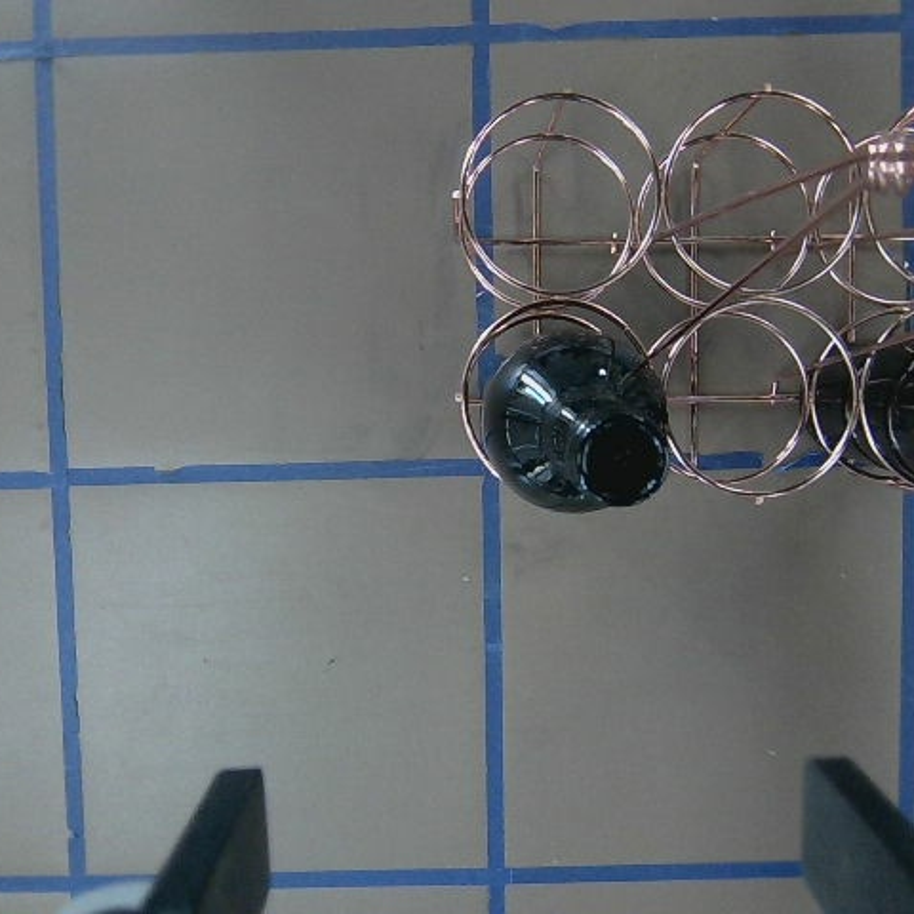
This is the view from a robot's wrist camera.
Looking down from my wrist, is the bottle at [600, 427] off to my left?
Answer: no
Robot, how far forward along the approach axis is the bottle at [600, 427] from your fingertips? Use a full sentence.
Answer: Measured along the approach axis, the fingertips are short of the bottle at [600, 427] by 0.088 meters.
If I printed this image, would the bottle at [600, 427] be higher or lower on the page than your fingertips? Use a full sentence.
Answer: The bottle at [600, 427] is higher in the image.
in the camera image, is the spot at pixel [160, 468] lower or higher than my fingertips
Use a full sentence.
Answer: The spot at pixel [160, 468] is higher in the camera image.
